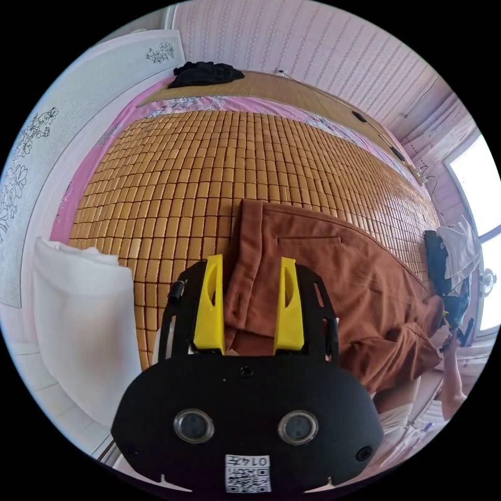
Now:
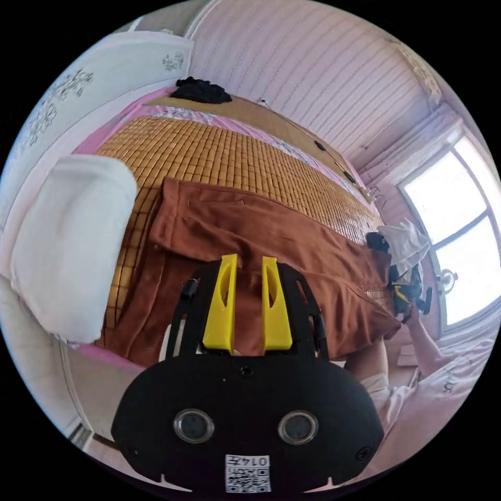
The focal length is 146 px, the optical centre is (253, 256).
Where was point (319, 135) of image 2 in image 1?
[353, 103]
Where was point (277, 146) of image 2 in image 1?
[316, 125]
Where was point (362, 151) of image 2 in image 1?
[402, 120]
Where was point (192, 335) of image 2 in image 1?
on the gripper
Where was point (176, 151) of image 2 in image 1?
[179, 163]
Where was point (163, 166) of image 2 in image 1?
[164, 194]
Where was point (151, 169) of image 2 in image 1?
[150, 203]
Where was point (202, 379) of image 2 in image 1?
on the gripper
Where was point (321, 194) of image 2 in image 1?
[377, 188]
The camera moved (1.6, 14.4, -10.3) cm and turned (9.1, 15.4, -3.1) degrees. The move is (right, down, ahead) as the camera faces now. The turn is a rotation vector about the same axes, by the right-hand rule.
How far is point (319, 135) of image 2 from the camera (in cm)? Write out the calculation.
Same point in image 1: (353, 103)
Lens distortion: too large to triangulate
Estimated depth ≈ 134.5 cm
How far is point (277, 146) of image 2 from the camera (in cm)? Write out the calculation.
Same point in image 1: (316, 125)
Lens distortion: too large to triangulate
Estimated depth ≈ 65.5 cm
